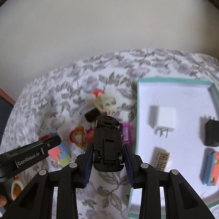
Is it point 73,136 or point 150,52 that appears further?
point 150,52

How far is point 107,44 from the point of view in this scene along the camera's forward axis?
15.09 inches

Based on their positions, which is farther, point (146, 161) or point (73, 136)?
point (73, 136)

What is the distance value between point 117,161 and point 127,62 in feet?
1.05

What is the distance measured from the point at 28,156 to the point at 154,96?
0.26 m

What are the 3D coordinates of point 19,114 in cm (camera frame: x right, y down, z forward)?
(-53.2, 1.2, 44.1)

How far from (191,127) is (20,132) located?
621 mm

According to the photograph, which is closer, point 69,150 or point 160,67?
point 69,150

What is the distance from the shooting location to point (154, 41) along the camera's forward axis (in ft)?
1.06

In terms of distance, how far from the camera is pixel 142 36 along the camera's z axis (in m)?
0.32

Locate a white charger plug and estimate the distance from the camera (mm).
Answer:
[164, 118], 173 mm

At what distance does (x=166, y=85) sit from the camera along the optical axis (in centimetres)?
23.1

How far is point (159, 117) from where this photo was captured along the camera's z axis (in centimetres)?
17.7

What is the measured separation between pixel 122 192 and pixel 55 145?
0.508 ft

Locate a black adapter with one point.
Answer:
[213, 134]

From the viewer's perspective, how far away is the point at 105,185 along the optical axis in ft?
0.54

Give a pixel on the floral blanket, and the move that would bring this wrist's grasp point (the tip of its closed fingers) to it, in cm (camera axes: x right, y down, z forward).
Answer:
(105, 185), offset (-0.5, 10.2, 4.1)

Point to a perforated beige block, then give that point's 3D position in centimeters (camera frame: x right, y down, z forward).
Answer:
(161, 158), at (9.2, 8.3, 15.0)

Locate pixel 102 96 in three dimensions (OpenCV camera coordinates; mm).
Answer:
(-16, -28, 218)

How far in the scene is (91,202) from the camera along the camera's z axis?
5.89 inches

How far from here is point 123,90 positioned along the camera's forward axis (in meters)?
0.27
